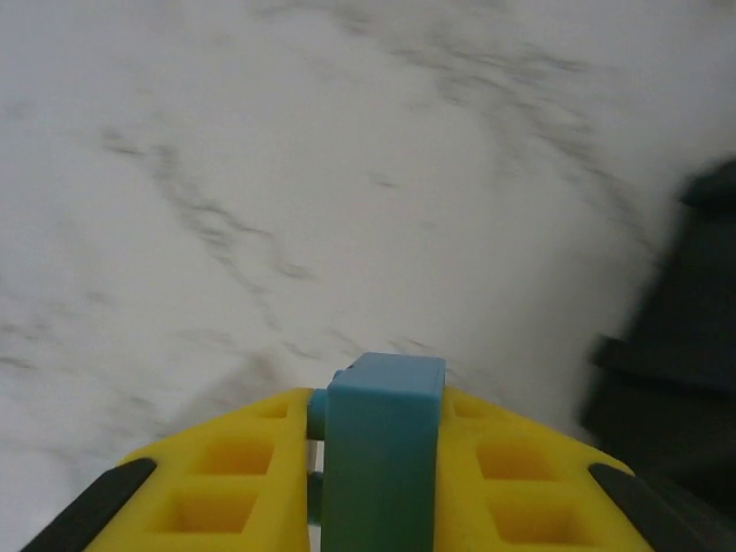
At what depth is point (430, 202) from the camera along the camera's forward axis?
0.195 m

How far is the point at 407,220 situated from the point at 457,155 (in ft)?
0.123

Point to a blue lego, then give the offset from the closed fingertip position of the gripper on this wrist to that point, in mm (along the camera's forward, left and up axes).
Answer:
(385, 450), offset (-23, -2, 1)

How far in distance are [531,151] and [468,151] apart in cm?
3.1

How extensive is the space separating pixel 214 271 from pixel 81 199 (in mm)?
56

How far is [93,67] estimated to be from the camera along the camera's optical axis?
0.568 ft

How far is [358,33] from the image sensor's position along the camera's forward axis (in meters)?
0.194

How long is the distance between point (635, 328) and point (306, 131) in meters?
0.169

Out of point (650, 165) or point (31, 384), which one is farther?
point (650, 165)

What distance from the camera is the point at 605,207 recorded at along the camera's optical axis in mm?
210

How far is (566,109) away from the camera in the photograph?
21.0 cm

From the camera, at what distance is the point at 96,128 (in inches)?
6.76

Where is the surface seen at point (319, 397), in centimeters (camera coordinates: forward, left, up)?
(8.3, 0.9, -2.3)

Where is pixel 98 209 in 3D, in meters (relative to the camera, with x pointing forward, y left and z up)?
(0.170, 0.102, 0.024)

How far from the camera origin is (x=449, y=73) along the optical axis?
7.88 inches

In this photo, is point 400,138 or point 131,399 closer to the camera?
point 131,399

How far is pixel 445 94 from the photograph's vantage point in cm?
19.9
